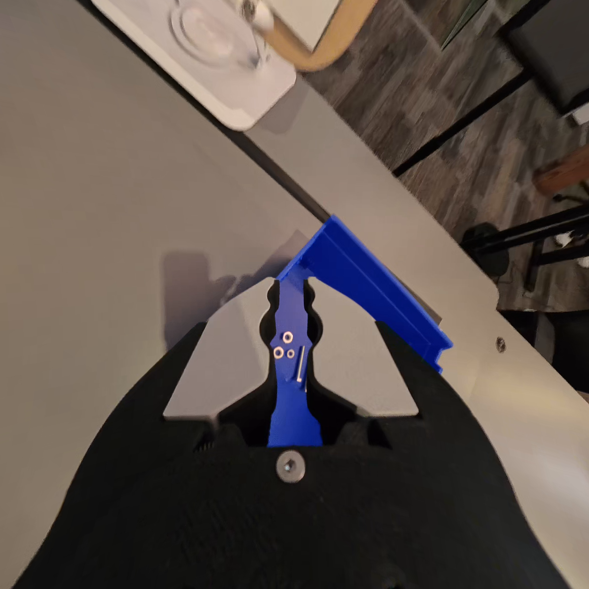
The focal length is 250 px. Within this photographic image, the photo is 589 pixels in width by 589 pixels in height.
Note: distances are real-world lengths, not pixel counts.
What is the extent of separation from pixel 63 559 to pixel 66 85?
0.401m

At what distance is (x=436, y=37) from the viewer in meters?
1.892

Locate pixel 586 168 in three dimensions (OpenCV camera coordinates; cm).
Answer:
(223.2, -96.6, 189.2)

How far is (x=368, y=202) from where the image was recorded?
1.352 feet

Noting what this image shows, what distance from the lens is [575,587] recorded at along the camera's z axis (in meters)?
0.526

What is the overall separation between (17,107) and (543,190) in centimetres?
319.2

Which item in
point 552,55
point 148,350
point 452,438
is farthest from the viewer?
point 552,55

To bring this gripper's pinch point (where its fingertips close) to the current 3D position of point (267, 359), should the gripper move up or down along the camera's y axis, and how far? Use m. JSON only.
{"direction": "down", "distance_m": 0.027}

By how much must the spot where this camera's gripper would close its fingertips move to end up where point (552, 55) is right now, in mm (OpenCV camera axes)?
(490, -447, 323)

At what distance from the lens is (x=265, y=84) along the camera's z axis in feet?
1.169

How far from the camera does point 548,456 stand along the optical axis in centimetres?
55.6

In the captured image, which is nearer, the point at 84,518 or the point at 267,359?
the point at 84,518

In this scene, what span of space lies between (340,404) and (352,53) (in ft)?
6.867

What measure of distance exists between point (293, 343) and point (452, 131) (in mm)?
737

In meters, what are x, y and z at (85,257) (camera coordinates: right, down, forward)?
(-0.211, -0.038, 0.249)

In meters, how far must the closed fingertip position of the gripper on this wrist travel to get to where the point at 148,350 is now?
0.202

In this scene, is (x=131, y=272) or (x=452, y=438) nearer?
(x=452, y=438)

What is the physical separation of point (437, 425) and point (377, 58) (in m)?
2.223

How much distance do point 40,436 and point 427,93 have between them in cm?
245.9

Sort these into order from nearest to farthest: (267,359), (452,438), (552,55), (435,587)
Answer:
(435,587), (452,438), (267,359), (552,55)

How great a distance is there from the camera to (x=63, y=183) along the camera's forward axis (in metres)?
0.250

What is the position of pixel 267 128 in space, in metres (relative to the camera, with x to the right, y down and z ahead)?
(-0.038, -0.237, 0.353)

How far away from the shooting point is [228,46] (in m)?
0.333

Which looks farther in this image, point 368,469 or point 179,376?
point 179,376

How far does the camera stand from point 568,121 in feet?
8.826

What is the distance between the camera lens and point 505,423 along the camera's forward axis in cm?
51.3

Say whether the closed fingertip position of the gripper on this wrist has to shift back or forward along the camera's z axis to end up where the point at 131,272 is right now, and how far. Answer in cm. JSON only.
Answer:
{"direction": "forward", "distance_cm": 11.8}
